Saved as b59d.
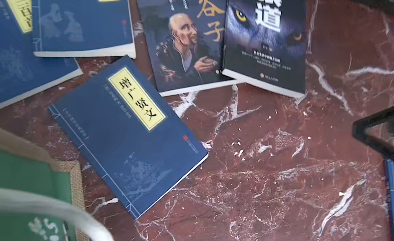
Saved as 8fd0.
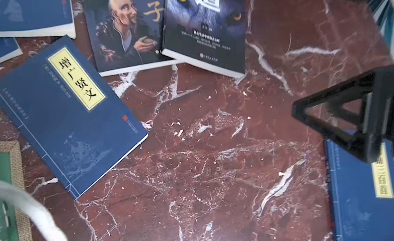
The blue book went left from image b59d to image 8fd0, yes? yes
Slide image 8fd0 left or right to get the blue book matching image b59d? right
